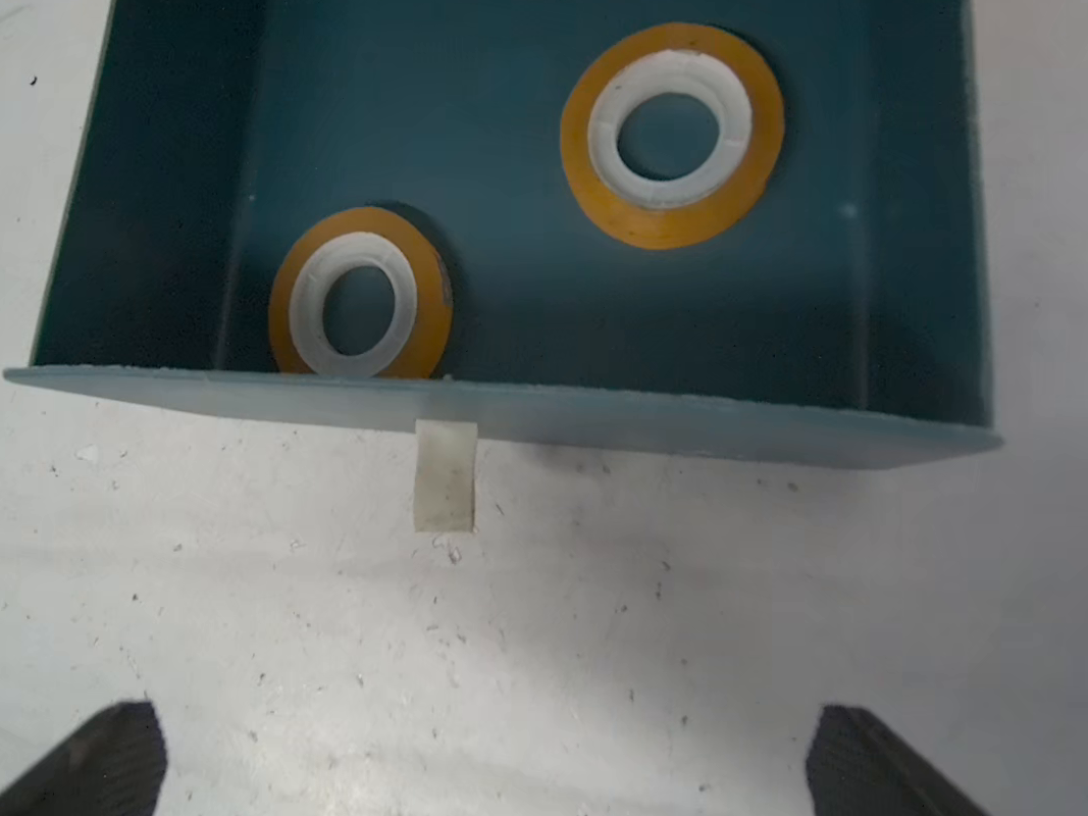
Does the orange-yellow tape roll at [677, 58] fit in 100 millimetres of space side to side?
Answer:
Yes.
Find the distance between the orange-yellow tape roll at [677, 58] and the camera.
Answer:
Approximately 17.7 centimetres.
